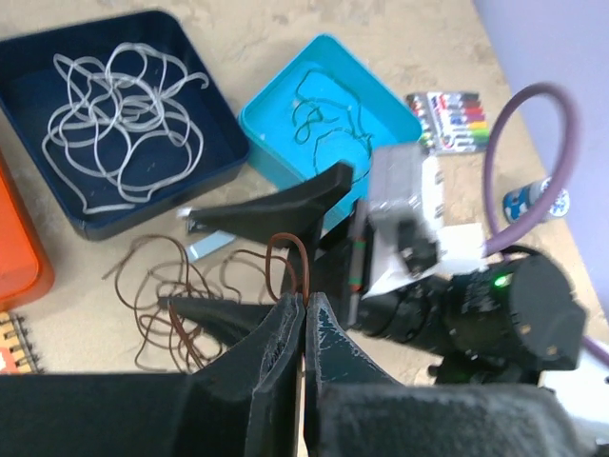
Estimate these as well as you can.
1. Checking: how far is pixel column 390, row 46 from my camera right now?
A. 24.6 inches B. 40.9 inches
A
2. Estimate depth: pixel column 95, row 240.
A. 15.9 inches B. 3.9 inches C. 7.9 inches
A
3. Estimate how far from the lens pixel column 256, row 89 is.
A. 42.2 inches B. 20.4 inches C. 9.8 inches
B
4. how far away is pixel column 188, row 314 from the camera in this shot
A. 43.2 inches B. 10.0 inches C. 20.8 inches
B
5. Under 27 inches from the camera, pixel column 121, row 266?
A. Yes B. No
A
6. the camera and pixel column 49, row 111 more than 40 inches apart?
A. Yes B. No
B
